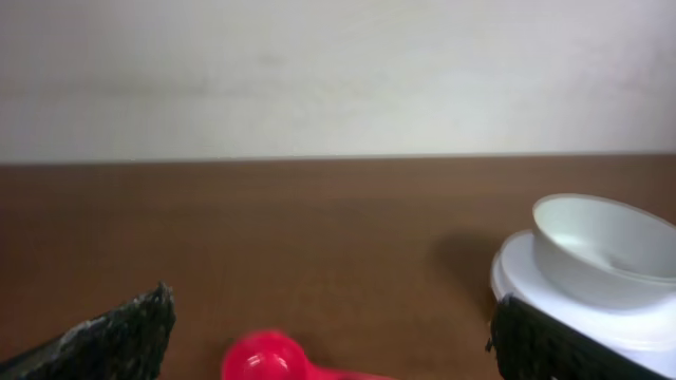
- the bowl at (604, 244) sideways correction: right by 10.4 in
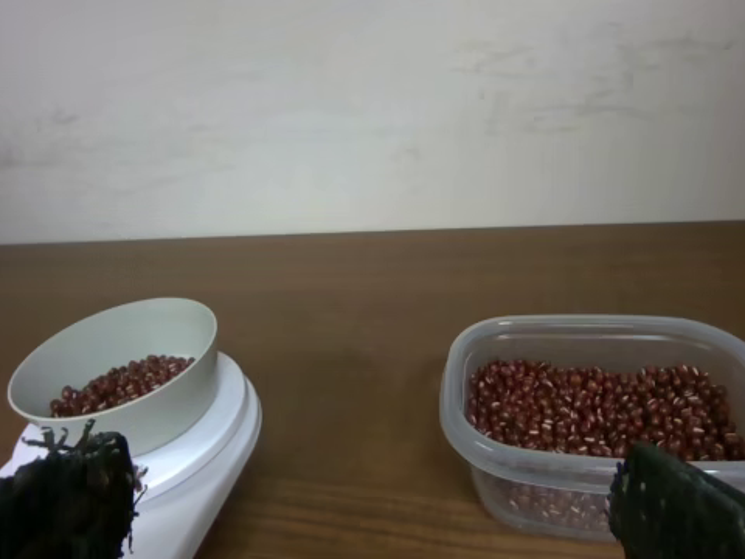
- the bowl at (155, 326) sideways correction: left by 6.4 in
